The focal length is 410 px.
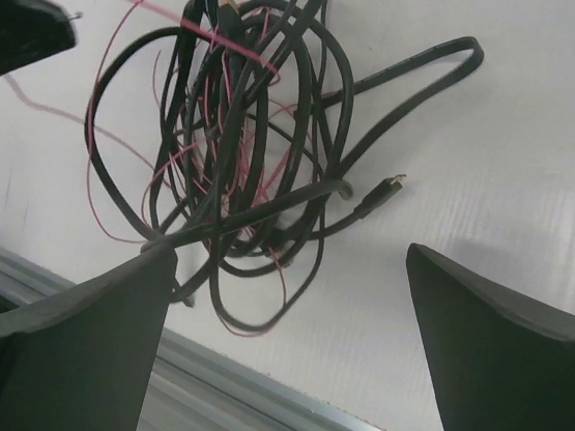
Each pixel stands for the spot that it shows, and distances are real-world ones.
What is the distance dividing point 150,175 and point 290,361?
7.40 inches

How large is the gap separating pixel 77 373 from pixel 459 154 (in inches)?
8.31

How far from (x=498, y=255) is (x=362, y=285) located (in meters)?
0.079

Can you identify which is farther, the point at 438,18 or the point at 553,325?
the point at 438,18

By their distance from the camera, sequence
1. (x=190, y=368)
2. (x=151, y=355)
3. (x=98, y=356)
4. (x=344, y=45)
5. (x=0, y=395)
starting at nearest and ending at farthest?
(x=0, y=395), (x=98, y=356), (x=151, y=355), (x=344, y=45), (x=190, y=368)

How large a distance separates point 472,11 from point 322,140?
0.113 metres

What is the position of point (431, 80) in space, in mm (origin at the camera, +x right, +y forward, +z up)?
(85, 236, 80)

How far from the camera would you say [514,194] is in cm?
21.2

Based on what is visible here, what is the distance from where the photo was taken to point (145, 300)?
12.4cm

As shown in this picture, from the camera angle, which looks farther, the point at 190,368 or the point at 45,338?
the point at 190,368

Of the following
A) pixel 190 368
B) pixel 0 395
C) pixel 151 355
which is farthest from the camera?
pixel 190 368

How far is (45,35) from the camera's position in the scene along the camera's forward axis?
0.149m

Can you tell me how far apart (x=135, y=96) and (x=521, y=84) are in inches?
11.67

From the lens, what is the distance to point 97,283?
0.106 meters

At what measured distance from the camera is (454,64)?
231mm

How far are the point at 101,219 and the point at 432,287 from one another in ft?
1.059

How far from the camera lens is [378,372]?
0.242 meters

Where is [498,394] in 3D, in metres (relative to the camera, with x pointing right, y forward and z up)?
(0.045, 0.085, -0.038)

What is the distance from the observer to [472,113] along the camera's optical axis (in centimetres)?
22.4

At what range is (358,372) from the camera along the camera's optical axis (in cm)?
24.7

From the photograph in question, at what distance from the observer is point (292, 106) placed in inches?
10.94

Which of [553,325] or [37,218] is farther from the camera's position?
[37,218]

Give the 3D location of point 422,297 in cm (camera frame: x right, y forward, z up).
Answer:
(4.6, 13.6, -2.8)
